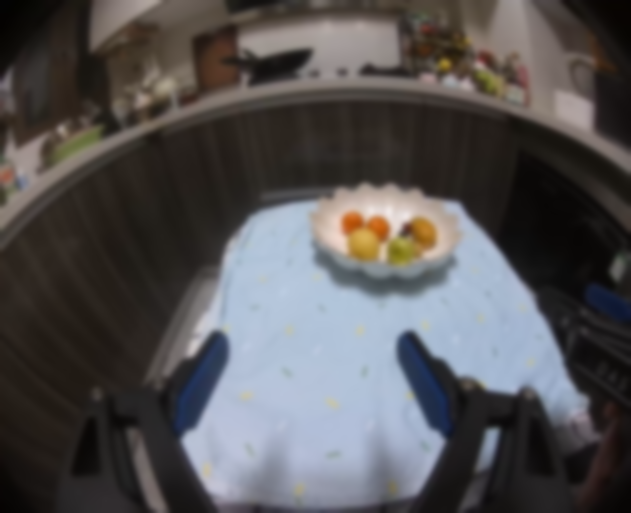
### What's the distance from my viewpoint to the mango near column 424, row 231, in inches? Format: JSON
{"estimate_in": 16.0}

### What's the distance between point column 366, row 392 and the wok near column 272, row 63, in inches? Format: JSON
{"estimate_in": 40.2}

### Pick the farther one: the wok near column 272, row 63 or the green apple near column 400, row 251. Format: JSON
{"estimate": "wok"}

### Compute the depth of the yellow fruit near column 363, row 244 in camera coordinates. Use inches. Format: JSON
{"estimate_in": 15.0}

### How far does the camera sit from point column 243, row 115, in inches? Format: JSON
{"estimate_in": 25.4}

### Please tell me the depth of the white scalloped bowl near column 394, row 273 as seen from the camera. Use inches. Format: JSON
{"estimate_in": 13.2}

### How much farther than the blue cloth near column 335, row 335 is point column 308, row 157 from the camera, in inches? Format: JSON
{"estimate_in": 16.7}

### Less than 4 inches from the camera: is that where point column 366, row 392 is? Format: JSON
{"estimate": false}

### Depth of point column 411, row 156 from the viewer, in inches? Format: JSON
{"estimate_in": 27.5}

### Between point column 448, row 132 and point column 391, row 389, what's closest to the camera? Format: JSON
{"estimate": "point column 391, row 389"}

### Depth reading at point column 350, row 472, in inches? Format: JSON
{"estimate_in": 6.9}

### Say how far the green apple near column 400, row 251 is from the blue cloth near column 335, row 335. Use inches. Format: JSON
{"estimate_in": 6.7}

